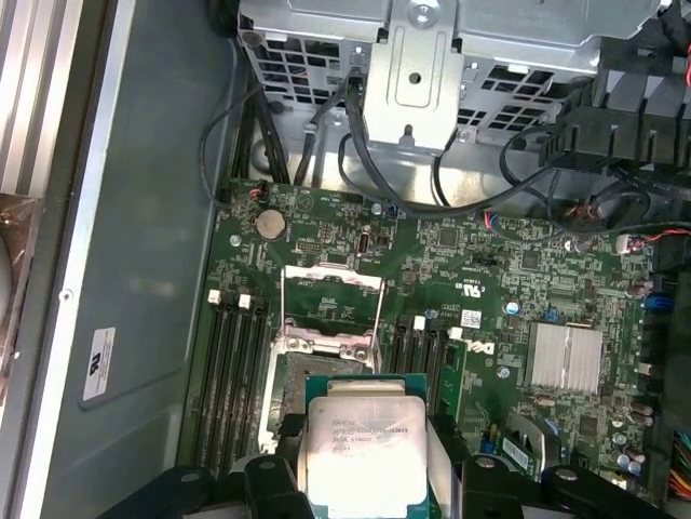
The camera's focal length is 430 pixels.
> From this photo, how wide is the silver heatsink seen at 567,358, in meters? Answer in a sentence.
The true width of the silver heatsink seen at 567,358 is 0.05m.
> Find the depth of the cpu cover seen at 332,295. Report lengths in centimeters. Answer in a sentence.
The range from the camera to the cpu cover seen at 332,295 is 30cm.
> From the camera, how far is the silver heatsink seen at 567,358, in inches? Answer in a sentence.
In this image, the depth of the silver heatsink seen at 567,358 is roughly 11in.
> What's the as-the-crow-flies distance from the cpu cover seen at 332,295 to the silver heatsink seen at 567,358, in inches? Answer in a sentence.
The direct distance between the cpu cover seen at 332,295 and the silver heatsink seen at 567,358 works out to 6in.
